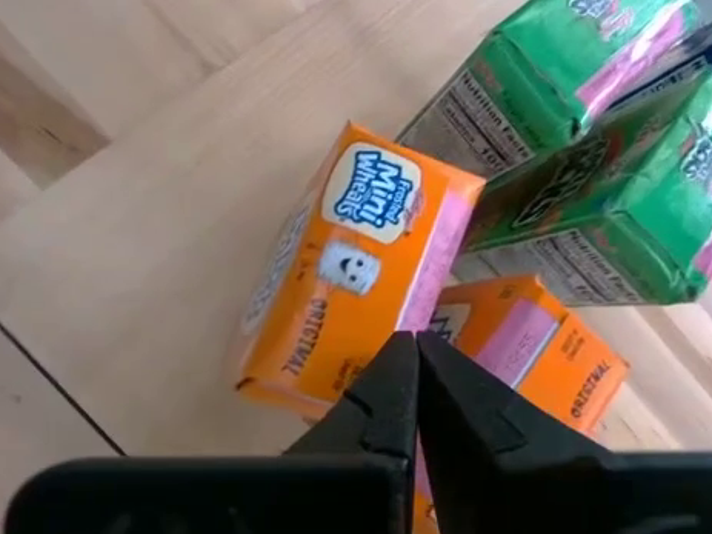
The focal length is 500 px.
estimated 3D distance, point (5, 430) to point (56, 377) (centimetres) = 5.8
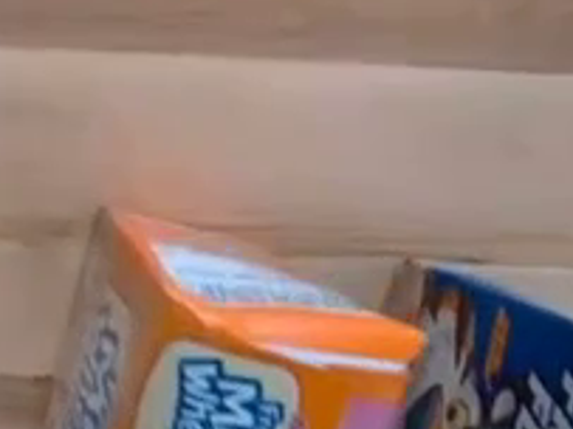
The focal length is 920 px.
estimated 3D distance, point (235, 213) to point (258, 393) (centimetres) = 13.3
